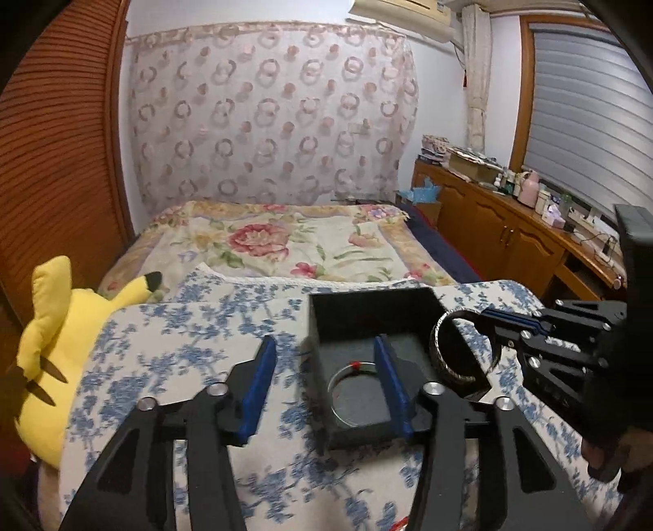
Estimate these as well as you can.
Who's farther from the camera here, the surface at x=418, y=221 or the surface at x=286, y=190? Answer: The surface at x=286, y=190.
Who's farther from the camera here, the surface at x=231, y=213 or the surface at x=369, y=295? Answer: The surface at x=231, y=213.
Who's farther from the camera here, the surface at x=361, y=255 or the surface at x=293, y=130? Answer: The surface at x=293, y=130.
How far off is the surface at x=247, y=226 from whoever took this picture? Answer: Approximately 110.0 cm.
